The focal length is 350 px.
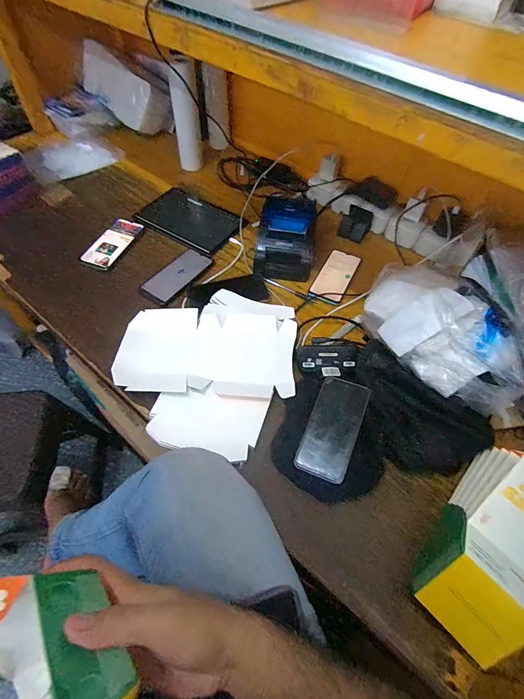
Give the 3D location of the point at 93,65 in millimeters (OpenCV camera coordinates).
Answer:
(-494, -834, 1016)

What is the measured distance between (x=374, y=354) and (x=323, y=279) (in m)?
0.239

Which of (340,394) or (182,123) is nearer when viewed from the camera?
(340,394)

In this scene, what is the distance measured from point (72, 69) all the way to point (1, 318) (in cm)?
90.8

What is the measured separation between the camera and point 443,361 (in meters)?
0.525

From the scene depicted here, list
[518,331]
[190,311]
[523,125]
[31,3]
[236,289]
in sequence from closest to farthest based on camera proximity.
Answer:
[523,125], [518,331], [190,311], [236,289], [31,3]

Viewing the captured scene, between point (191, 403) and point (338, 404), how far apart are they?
0.243 meters

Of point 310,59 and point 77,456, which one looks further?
point 77,456

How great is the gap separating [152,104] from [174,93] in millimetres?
187

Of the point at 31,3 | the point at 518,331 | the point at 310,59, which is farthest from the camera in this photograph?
the point at 31,3

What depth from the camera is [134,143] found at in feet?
3.304

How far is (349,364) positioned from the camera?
61.1 centimetres

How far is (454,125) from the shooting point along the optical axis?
15.11 inches

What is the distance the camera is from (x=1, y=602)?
25.3 centimetres

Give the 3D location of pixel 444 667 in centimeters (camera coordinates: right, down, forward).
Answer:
(22.1, 38.5, 42.0)

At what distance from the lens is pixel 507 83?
0.587 m

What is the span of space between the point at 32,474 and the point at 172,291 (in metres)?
0.739

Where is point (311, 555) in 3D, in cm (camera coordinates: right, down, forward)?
(7.2, 29.7, 50.0)

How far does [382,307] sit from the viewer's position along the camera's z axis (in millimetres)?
613

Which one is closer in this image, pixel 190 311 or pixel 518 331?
pixel 518 331

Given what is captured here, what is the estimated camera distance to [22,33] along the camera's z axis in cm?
90.9

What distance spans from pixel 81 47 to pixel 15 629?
4.368ft

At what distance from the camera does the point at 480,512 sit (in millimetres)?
417
